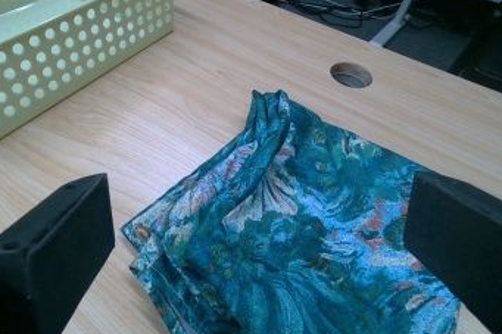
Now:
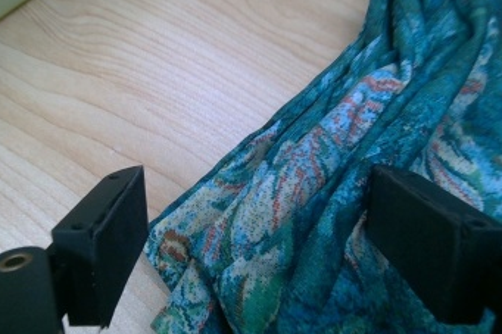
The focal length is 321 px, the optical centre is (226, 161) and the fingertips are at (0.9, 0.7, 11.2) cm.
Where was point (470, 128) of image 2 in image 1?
[293, 173]
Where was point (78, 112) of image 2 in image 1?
[88, 167]
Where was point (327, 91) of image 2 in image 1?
[224, 156]
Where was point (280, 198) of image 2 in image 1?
[193, 200]
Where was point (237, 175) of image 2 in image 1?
[176, 197]
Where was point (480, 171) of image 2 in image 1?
[298, 193]
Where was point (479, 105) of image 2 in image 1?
[296, 161]
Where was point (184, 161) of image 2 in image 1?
[149, 193]
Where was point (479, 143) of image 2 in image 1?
[298, 180]
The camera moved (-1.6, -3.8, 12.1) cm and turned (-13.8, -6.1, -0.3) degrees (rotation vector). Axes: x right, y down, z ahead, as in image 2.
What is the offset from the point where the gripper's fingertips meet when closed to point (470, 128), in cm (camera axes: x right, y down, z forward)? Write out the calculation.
In image 1: (293, 173)
Lens distortion: small
Corrected for the turn = (293, 173) rotated by (13.8, 6.1, 0.3) degrees = (332, 94)
Shift in x = 332 − 470 = -138 px
Pixels from centre = 332 − 226 = 106 px
Depth = (focal length × move right − pixels from centre × move ahead) / shift = (321 × (-1.6) − 106 × 12.1) / (-138) = (-513.6 − 1282.6) / (-138) = -1796.2 / (-138) = 13.0 cm
Right of the camera = (x − centre x) × depth / focal length = (470 − 226) × 13.0 / 321 = 9.9 cm
Down from the camera = (y − centre y) × depth / focal length = (128 − 161) × 13.0 / 321 = -1.3 cm
Offset = (right, down, depth) − fingertips = (9.9, -1.3, 13.0) − (0.9, 0.7, 11.2) = (9.0, -2.0, 1.8) cm
Between the fingers? no
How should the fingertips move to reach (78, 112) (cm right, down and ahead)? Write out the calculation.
In image 1: (88, 167)
Lens distortion: small
Corrected for the turn = (88, 167) rotated by (13.8, 6.1, 0.3) degrees = (124, 89)
Shift in x = 124 − 78 = 46 px
Pixels from centre = 124 − 226 = -102 px
Depth = (focal length × move right − pixels from centre × move ahead) / shift = (321 × (-1.6) − (-102) × 12.1) / 46 = (-513.6 − (-1234.2)) / 46 = 720.6 / 46 = 15.7 cm
Right of the camera = (x − centre x) × depth / focal length = (78 − 226) × 15.7 / 321 = -7.2 cm
Down from the camera = (y − centre y) × depth / focal length = (112 − 161) × 15.7 / 321 = -2.4 cm
Offset = (right, down, depth) − fingertips = (-7.2, -2.4, 15.7) − (0.9, 0.7, 11.2) = (-8.1, -3.1, 4.5) cm
Between the fingers? no
